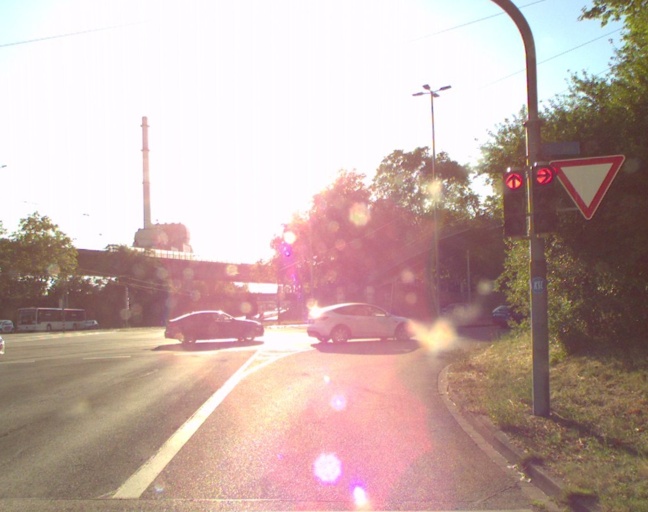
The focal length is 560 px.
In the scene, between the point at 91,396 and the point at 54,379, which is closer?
the point at 91,396

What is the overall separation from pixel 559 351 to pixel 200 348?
552 inches

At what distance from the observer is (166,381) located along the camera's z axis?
11643 millimetres

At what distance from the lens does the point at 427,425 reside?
7123mm

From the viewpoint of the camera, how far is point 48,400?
9.48 metres

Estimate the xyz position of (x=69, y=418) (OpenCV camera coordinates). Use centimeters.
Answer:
(-369, 231, 774)

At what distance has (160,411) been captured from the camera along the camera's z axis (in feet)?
26.8

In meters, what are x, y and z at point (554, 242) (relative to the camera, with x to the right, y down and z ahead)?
(3.76, -0.18, 9.46)

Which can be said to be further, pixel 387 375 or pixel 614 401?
pixel 387 375

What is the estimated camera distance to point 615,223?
8.87 meters

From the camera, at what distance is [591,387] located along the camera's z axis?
804cm

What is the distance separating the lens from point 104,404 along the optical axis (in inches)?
348

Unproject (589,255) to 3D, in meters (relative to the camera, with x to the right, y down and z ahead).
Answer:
(4.36, 0.02, 9.53)

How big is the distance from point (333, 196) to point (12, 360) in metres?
64.3

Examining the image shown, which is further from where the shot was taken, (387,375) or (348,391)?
(387,375)

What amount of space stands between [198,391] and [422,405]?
4.18 meters

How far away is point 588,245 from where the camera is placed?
9.85 m

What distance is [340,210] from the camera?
78702mm

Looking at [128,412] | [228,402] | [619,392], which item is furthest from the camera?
[228,402]

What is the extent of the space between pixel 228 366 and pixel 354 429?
8415 millimetres

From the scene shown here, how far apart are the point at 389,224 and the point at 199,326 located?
52.8 meters

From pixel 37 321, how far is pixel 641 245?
218 feet

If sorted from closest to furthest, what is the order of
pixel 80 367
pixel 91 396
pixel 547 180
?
pixel 547 180 < pixel 91 396 < pixel 80 367
